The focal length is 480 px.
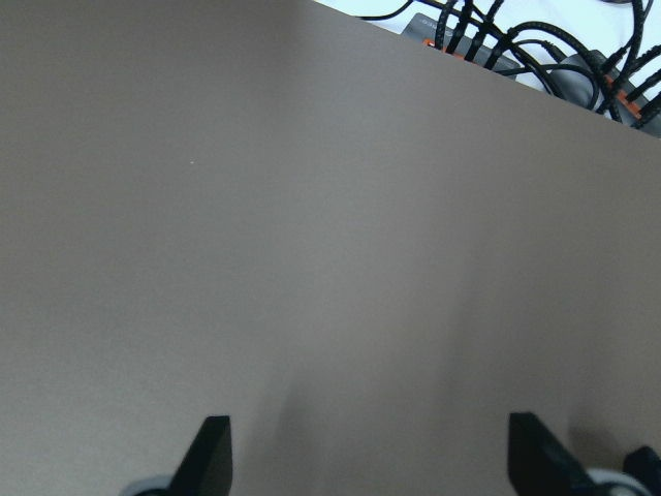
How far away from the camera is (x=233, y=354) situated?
20.0 cm

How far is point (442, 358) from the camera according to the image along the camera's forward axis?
0.214 metres

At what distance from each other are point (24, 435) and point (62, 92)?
0.156 meters

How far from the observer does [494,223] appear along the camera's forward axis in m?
0.243

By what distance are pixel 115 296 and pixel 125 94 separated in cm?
10.3

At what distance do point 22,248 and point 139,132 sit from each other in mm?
73

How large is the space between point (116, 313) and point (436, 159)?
17.0cm

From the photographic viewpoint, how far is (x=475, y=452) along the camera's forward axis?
20.1 centimetres

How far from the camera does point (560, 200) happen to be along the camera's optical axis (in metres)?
0.255

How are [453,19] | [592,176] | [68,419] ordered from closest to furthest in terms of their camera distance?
[68,419], [592,176], [453,19]

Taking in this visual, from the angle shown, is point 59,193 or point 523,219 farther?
point 523,219

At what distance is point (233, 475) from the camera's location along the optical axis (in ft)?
0.600

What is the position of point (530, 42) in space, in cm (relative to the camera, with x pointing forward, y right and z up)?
(36.1, 15.0, 15.7)

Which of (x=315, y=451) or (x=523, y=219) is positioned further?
(x=523, y=219)

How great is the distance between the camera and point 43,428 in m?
0.179

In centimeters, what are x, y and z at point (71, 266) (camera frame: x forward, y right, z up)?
(20.3, -10.9, -0.7)

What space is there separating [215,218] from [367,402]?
0.106 m

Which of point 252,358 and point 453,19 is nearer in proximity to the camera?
point 252,358

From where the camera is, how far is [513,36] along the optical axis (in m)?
0.313

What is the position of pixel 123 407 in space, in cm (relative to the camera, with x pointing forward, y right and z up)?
(18.6, -8.0, -6.1)

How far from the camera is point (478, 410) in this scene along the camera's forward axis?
0.208m

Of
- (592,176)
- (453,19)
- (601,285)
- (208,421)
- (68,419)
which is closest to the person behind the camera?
(208,421)

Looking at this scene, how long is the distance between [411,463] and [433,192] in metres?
0.127
